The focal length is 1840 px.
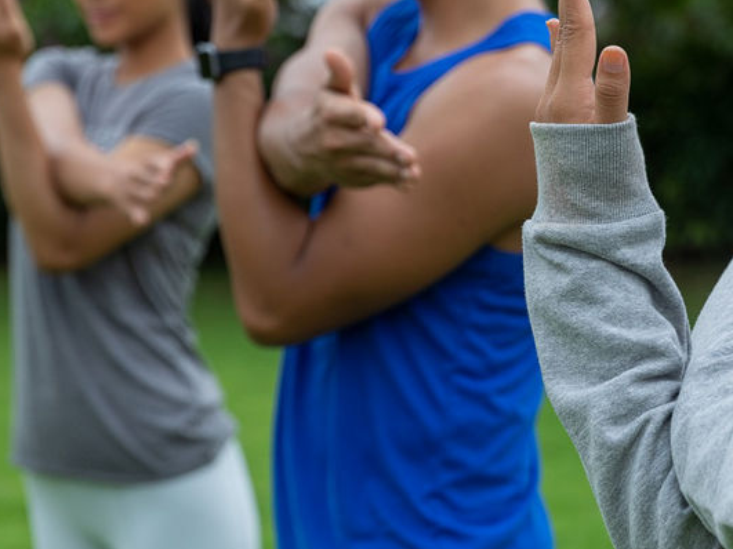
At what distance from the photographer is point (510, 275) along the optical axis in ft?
8.77

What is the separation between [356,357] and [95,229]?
3.35ft

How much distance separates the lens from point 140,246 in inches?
146

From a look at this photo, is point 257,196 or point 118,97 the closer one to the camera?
point 257,196

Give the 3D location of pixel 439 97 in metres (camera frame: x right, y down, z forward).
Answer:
(0.10, -0.25, 2.64)

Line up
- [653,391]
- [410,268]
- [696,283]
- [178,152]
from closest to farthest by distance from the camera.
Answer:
[653,391], [410,268], [178,152], [696,283]

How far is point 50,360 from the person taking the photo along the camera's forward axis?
11.9 feet

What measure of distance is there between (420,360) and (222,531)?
1.02 meters

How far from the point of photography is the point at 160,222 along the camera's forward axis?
3731 millimetres

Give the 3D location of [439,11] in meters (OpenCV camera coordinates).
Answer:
(0.11, -0.40, 2.81)

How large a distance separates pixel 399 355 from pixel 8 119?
1.27 m

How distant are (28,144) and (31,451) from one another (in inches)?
23.3

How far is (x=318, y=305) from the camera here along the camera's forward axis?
2634 millimetres

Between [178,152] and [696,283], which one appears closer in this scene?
[178,152]

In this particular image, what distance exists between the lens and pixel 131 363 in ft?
11.9

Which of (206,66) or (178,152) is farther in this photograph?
(178,152)

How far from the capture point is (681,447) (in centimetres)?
143

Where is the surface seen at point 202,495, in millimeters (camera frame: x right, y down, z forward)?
(-311, 422, 3576)

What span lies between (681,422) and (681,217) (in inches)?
525

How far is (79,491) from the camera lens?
3.59 metres

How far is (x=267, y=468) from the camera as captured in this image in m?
8.22

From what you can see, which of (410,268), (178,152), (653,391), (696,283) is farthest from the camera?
(696,283)

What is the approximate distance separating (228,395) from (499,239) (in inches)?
279
